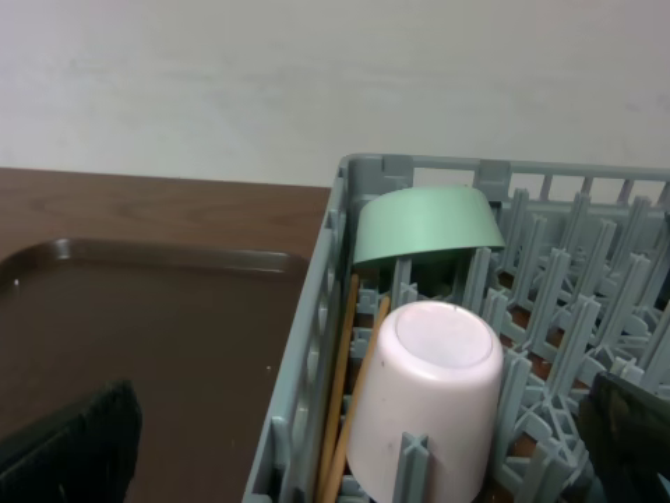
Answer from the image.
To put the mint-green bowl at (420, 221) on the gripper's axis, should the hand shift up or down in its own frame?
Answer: down
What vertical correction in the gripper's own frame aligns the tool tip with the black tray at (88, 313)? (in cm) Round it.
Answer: down: 13 cm
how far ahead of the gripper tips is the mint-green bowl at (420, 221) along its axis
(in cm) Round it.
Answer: 22 cm
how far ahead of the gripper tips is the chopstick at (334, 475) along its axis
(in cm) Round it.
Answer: 10 cm
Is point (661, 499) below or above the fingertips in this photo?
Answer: below
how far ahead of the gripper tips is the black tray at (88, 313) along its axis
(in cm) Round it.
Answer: 25 cm
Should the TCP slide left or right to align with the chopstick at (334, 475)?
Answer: left
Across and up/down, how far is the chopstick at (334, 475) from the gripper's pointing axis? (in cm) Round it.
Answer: left: 1 cm and down: 14 cm
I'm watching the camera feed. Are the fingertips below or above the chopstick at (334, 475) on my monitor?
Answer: above
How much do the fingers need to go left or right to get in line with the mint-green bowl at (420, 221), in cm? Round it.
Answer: right: 4 cm
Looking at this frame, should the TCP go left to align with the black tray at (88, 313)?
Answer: yes
